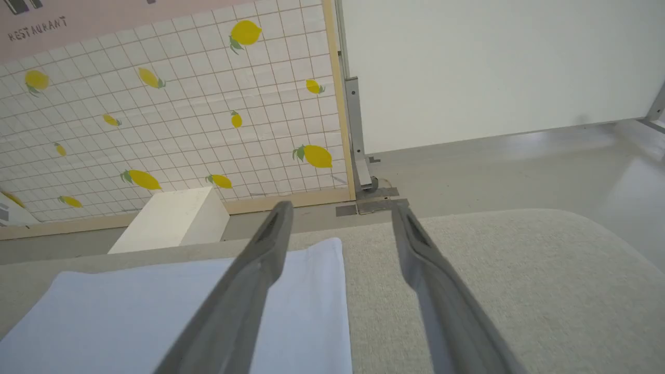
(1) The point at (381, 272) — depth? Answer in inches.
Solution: 11.0 inches
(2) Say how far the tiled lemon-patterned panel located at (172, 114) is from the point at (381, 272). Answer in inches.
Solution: 28.8 inches
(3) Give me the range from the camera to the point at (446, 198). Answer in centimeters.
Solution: 86.2 centimeters
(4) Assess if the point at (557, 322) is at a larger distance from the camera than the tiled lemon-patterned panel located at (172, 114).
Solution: Nope
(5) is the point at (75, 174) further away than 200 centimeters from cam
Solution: Nope
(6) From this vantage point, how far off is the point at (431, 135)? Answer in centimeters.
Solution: 97.3 centimeters
